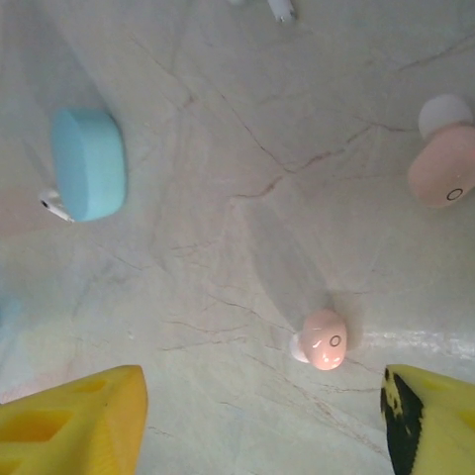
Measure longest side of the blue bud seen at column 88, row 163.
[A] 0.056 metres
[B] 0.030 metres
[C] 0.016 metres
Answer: A
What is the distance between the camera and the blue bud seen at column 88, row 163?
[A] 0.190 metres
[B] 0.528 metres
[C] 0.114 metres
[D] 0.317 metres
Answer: A
